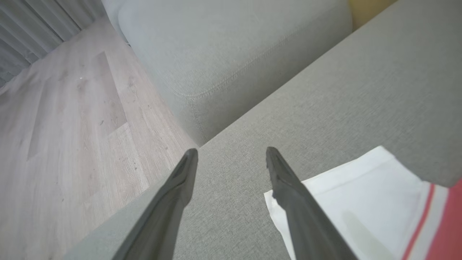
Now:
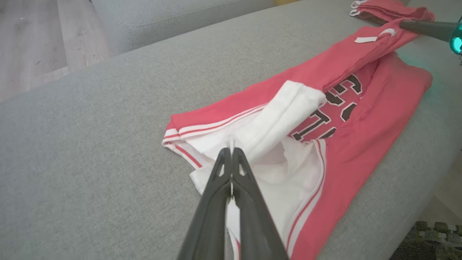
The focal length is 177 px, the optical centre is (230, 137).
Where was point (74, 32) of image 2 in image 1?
[126, 83]
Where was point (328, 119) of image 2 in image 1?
out of view
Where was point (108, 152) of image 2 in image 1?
out of view
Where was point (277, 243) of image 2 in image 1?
on the gripper
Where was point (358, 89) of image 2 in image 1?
out of view
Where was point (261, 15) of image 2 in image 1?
[378, 55]
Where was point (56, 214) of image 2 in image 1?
out of view
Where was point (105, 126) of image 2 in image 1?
out of view
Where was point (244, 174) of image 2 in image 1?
moved
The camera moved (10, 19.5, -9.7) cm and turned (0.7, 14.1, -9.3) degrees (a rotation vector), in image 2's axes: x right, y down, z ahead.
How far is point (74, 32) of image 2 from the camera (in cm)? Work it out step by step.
Match in image 1: (126, 83)
Lens distortion: too large to triangulate
Estimated depth ≈ 109.5 cm
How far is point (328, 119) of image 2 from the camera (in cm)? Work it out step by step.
Match in image 1: out of view, so can't triangulate
Estimated depth ≈ 22.5 cm
